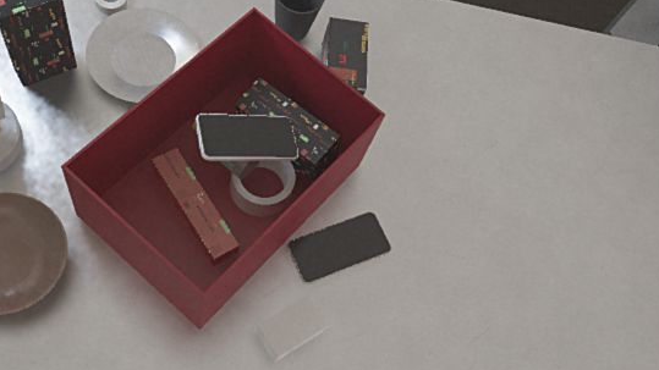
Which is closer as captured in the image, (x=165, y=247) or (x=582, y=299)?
(x=165, y=247)

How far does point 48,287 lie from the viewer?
101.9 cm

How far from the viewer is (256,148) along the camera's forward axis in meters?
1.066

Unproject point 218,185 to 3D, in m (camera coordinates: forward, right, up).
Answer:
(1.166, -0.177, 0.000)

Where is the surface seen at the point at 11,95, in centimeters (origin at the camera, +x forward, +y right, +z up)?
(116.4, -51.2, 14.4)

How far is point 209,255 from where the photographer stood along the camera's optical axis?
1.091m

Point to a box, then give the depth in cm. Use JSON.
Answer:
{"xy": [305, 127], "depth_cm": 112.0}

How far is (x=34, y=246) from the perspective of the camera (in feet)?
3.497

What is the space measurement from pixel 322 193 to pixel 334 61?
239 mm

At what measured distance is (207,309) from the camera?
996 mm

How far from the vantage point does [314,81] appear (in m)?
1.137

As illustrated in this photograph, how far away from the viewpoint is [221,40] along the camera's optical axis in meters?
1.093

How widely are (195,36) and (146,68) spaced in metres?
0.102

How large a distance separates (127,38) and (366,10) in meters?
0.435

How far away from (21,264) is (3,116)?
21.7cm

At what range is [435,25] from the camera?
1387 millimetres
